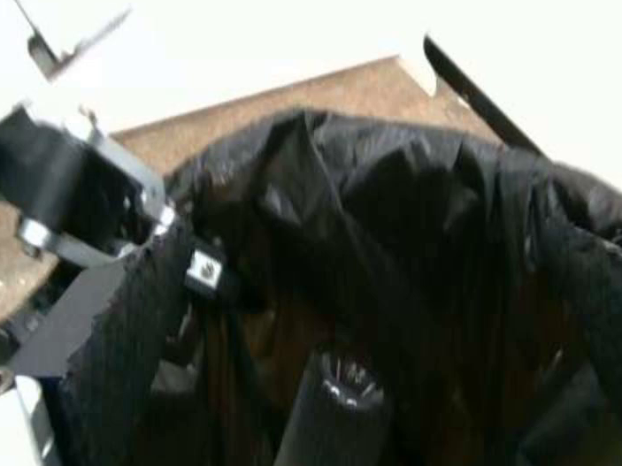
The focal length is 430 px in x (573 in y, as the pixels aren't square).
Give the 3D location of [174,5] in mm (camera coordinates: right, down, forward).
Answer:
(-218, -276, 706)

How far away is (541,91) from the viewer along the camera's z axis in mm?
1069

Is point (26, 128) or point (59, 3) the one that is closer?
point (26, 128)

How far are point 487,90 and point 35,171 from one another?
122.2 cm

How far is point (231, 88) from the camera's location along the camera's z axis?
2.879 feet

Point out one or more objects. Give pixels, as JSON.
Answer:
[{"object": "clear bottle", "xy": [326, 435]}]

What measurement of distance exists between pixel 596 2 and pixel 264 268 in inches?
41.56

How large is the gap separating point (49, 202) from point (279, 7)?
2.542 feet

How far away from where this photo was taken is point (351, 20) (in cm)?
101.2

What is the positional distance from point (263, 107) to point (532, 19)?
70.0cm

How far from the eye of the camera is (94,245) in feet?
0.562

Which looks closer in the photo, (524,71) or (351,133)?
(351,133)

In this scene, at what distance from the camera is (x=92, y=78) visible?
0.681 metres

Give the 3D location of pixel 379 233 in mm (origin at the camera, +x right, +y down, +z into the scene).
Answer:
(35, 0, 214)

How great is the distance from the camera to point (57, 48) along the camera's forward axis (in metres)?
0.176

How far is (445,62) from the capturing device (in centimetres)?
124.7

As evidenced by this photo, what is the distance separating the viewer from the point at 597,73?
96.5 cm

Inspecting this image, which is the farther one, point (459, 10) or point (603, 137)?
point (459, 10)
